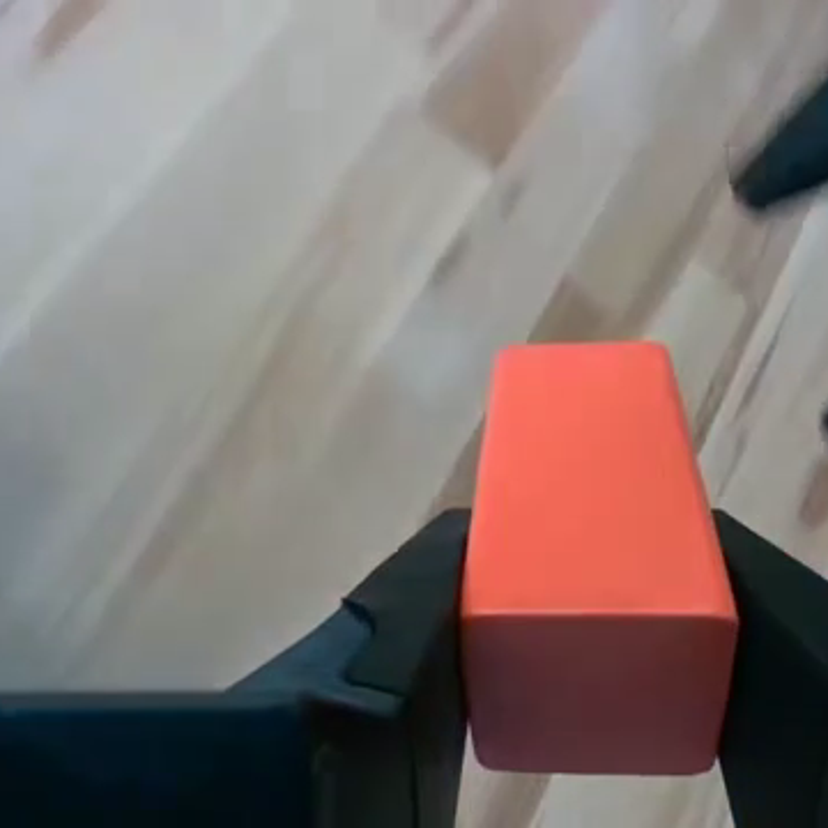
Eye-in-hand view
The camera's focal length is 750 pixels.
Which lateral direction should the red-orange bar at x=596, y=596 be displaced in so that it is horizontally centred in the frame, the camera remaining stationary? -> left
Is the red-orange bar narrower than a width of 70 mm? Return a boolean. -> true
